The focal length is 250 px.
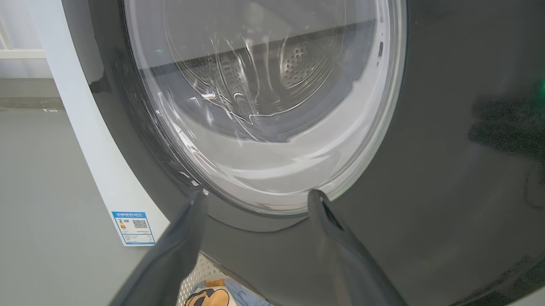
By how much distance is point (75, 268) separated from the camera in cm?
51.4

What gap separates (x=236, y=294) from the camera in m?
0.448

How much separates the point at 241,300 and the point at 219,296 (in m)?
0.040

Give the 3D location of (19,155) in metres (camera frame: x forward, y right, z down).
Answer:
(0.812, -0.868, 0.007)

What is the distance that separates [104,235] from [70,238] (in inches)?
3.02

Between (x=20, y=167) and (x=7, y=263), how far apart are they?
39.8 centimetres

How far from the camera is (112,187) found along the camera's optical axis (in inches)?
17.62

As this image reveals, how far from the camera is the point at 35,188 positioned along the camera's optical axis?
0.693 metres

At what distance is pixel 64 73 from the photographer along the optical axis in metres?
0.324

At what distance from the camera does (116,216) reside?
0.492 metres

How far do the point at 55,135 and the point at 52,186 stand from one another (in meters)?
0.343

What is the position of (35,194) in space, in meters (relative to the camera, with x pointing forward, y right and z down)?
(0.673, -0.668, 0.117)

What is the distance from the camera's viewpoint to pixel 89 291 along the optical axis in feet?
1.573

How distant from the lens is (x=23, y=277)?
482 millimetres

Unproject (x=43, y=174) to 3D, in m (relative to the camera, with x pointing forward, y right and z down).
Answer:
(0.743, -0.709, 0.066)

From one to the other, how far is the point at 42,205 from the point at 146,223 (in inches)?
15.08

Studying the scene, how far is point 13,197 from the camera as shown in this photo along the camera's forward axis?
0.656 m
